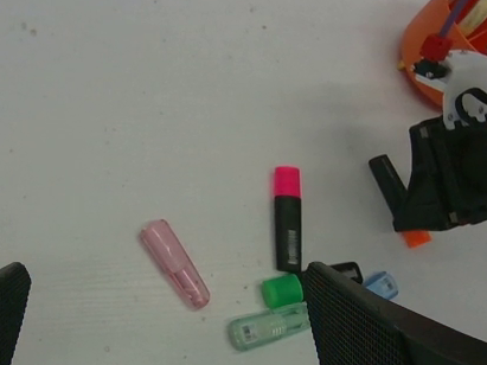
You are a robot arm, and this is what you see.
Are the gripper fingertips closer than 160 millimeters to the pink highlighter? (Y/N)
N.
